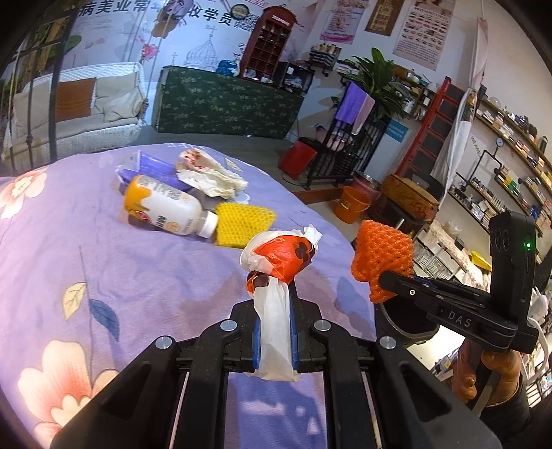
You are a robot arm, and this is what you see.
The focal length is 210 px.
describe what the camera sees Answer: A black robot gripper reaches over a table with a bottle, crumpled wrappers and a yellow cloth-like item on it, with a second arm holding something orange on the right and a cluttered room behind.
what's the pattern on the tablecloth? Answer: Large flowers and leaves
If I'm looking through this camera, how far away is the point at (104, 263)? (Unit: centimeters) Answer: 19.4
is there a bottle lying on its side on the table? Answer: Yes, a bottle with a white cap is lying on its side on the table.
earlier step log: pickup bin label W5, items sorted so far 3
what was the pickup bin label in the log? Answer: W5
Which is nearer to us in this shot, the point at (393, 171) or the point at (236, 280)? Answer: point at (236, 280)
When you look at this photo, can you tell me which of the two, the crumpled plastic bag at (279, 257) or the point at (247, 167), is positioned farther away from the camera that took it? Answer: point at (247, 167)
